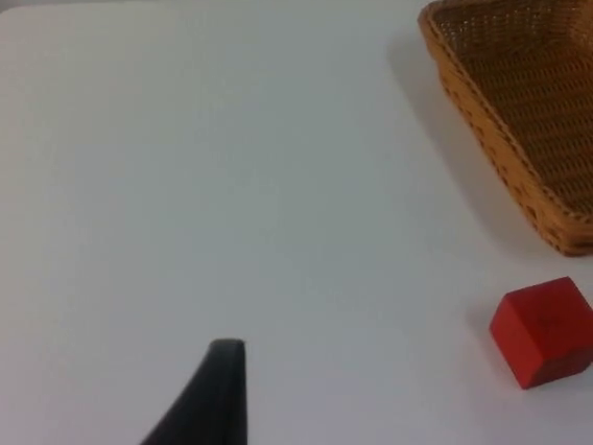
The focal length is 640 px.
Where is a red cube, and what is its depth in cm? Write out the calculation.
Position in the image: (544, 331)
Edges: (531, 287), (559, 378)
Apparent span = sqrt((559 - 531)**2 + (378 - 287)**2) = 95 px
Real span ~ 6.3 cm
Distance = focal length * real span / apparent span = 640 * 6.3 / 95 = 42.4 cm
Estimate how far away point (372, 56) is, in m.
0.671
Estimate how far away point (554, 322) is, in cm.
41.2
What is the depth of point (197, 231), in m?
0.531
